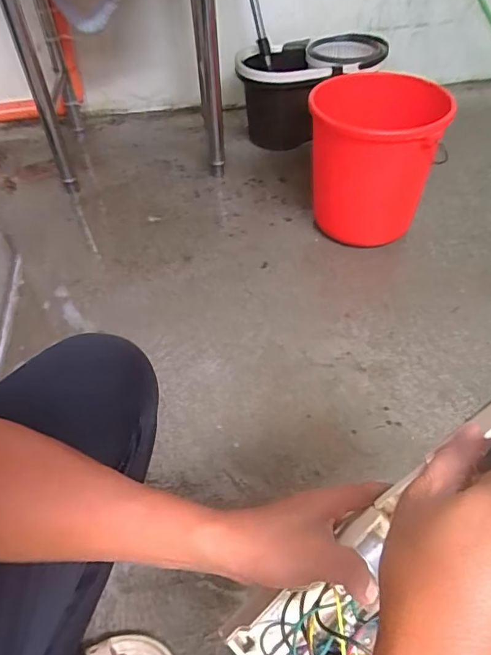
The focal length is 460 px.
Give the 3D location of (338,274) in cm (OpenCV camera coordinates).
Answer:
(21.3, -12.1, 104.6)

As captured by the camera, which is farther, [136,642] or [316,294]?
[316,294]

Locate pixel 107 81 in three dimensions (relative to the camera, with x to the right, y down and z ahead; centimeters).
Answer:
(-51.8, -92.5, 173.3)

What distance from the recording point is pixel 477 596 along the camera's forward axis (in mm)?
189

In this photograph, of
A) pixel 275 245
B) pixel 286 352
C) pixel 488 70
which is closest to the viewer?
pixel 286 352

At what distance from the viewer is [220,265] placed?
1.087 metres

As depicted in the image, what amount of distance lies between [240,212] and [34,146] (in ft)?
2.783

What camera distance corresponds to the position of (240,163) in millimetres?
1432

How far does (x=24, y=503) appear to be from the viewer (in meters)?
0.341

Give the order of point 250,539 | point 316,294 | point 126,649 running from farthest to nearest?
point 316,294 > point 126,649 > point 250,539

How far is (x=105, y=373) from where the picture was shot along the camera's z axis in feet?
1.582

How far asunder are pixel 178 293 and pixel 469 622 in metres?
0.899

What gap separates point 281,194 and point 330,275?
375mm

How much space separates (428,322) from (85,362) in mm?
711

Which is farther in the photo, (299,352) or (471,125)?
(471,125)

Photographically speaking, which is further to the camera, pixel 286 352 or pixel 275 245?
pixel 275 245

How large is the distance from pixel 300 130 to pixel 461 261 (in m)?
0.693

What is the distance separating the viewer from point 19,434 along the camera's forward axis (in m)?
0.374

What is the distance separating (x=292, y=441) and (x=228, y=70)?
133.0cm

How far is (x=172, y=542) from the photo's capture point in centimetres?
35.1

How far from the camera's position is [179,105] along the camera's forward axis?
1.747 meters

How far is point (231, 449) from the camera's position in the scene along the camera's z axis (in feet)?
2.509

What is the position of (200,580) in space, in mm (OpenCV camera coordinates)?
(-60, 342, 638)
